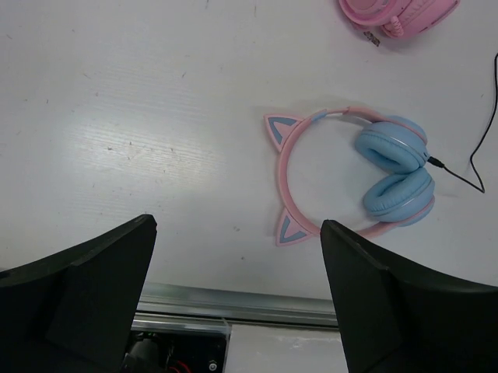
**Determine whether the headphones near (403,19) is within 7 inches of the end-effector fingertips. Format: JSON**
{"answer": false}

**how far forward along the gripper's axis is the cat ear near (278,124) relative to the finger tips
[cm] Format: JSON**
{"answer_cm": 24.0}

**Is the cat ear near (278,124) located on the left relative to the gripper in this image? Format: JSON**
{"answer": false}

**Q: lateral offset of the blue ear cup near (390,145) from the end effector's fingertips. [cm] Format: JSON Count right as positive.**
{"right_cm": 17.7}

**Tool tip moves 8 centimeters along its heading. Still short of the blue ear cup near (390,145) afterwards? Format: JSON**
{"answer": true}

